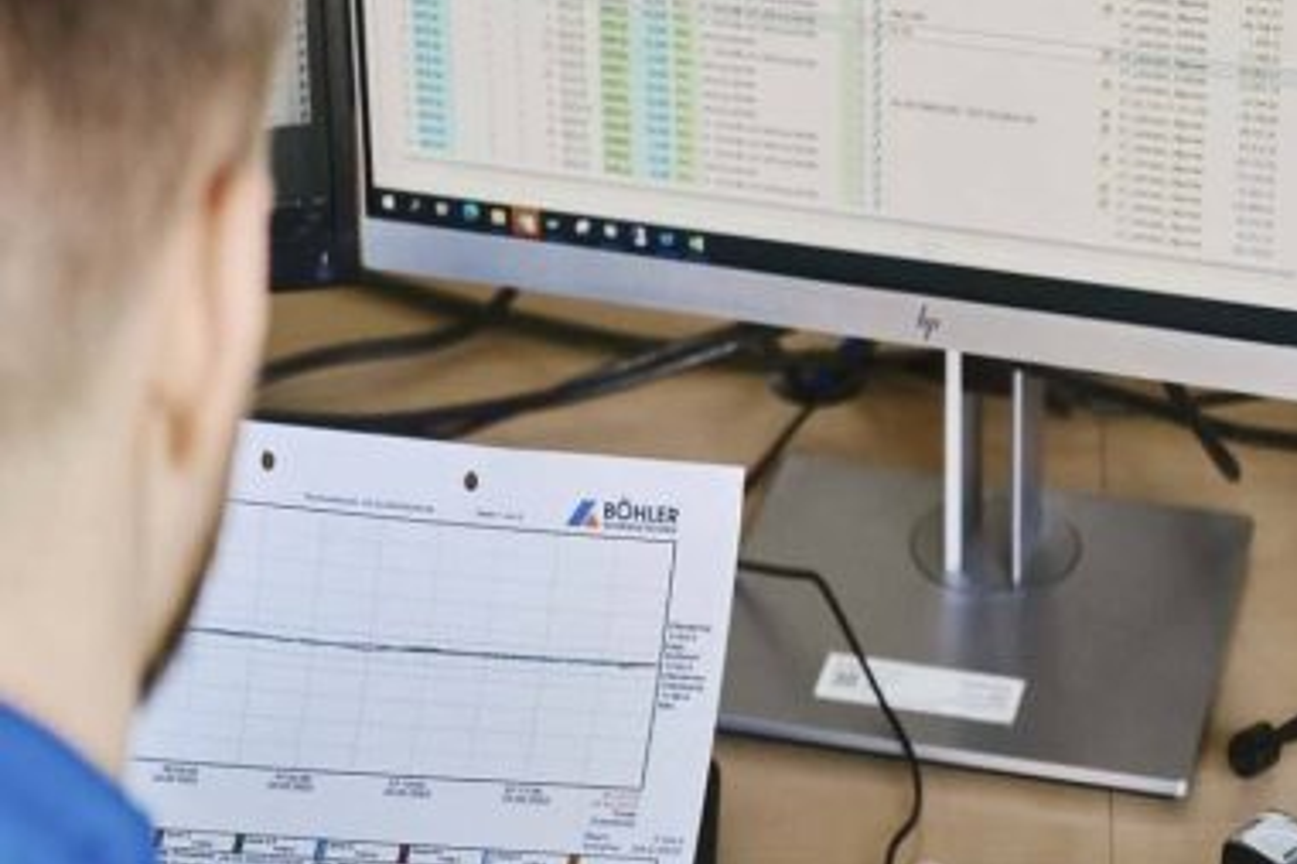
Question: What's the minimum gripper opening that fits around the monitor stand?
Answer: 0.23 m

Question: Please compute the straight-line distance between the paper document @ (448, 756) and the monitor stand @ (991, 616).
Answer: 0.31 m

